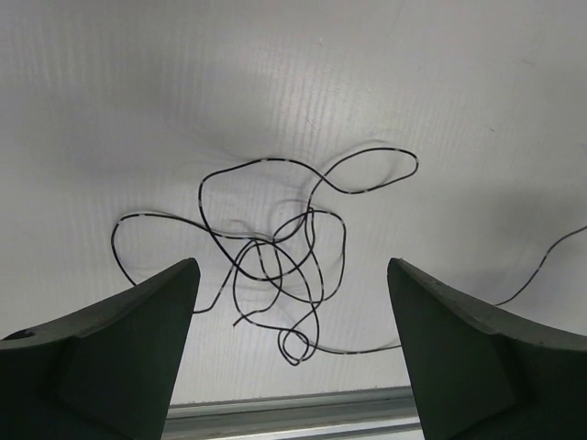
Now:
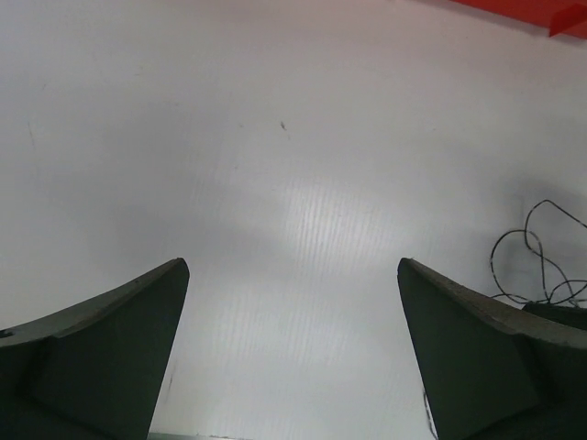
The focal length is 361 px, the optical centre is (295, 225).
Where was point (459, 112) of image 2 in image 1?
out of view
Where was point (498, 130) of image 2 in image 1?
out of view
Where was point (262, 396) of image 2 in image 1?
hidden
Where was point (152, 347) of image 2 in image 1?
on the gripper
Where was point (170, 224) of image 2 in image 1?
out of view
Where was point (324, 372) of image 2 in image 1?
hidden
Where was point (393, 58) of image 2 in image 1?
out of view
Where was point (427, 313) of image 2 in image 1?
on the gripper
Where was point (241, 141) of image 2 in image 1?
out of view
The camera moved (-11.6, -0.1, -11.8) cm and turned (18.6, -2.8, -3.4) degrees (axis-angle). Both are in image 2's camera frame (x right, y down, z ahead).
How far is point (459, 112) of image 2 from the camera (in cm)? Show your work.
In image 1: out of view, so can't triangulate
Depth ≈ 31.9 cm
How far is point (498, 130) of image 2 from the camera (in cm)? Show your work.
In image 1: out of view, so can't triangulate
Depth ≈ 32.8 cm
